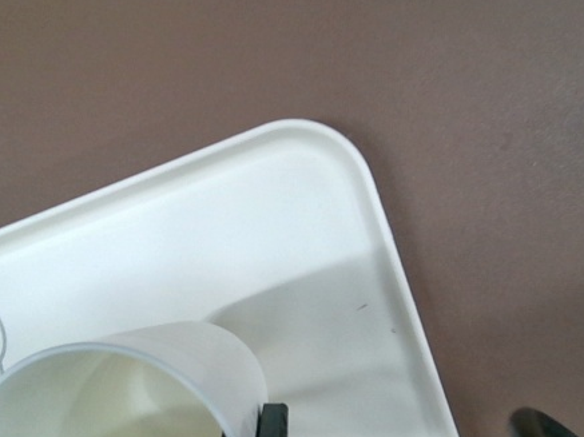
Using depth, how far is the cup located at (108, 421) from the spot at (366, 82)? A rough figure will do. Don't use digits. Sixteen centimetres
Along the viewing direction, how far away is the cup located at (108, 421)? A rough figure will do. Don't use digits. Eighteen centimetres
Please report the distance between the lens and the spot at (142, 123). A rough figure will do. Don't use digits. Twenty-three centimetres
